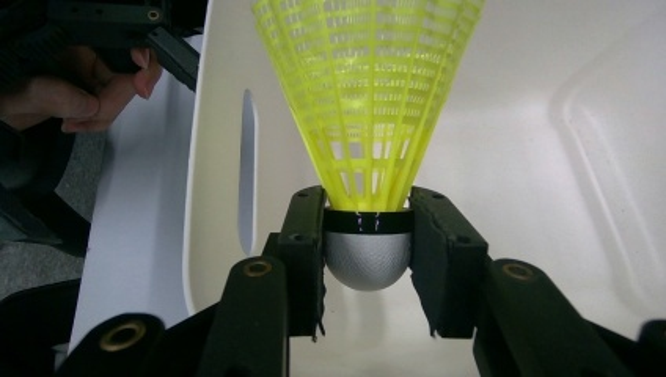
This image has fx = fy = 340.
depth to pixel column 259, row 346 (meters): 0.05
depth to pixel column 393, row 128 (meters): 0.08
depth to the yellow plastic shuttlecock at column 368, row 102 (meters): 0.08
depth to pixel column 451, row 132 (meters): 0.27
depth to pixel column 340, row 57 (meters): 0.08
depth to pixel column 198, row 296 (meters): 0.10
